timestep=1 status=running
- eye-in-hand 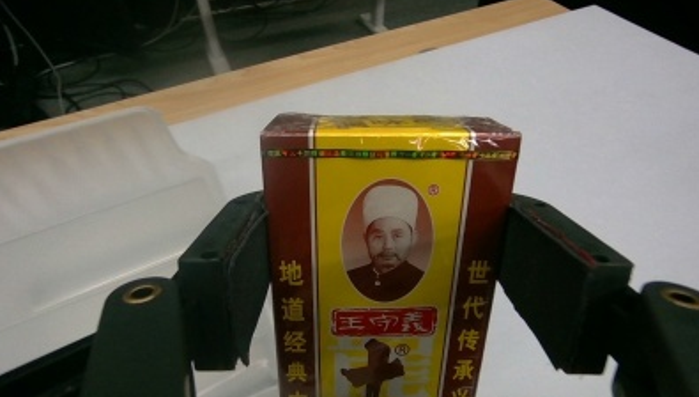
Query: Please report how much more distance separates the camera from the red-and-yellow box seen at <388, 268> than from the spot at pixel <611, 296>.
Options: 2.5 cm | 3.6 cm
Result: 2.5 cm
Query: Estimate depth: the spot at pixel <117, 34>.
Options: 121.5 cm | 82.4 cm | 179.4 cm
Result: 121.5 cm
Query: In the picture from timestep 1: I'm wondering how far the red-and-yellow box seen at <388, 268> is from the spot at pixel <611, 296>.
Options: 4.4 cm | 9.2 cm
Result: 4.4 cm
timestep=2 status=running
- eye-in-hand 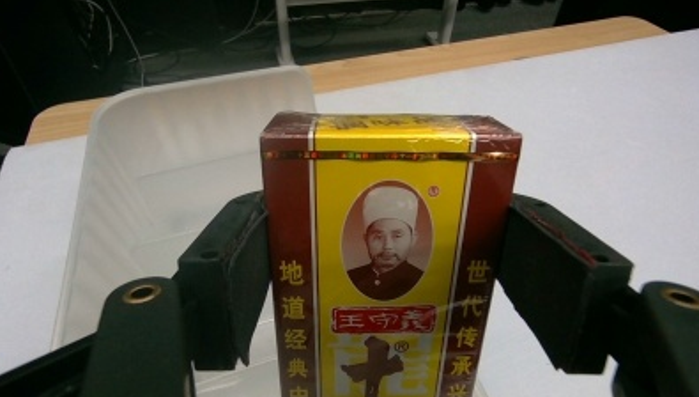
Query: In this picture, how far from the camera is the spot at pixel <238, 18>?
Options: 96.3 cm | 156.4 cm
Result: 156.4 cm
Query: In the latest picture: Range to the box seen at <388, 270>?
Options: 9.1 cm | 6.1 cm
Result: 9.1 cm
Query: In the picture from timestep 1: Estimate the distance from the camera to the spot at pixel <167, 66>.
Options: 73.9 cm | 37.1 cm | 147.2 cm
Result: 147.2 cm
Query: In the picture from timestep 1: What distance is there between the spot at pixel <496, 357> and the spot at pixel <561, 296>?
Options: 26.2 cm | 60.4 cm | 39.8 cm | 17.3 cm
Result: 17.3 cm
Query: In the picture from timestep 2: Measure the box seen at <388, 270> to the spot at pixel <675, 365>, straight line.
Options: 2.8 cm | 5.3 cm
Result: 5.3 cm
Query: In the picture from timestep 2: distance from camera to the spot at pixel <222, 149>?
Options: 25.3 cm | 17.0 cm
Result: 25.3 cm
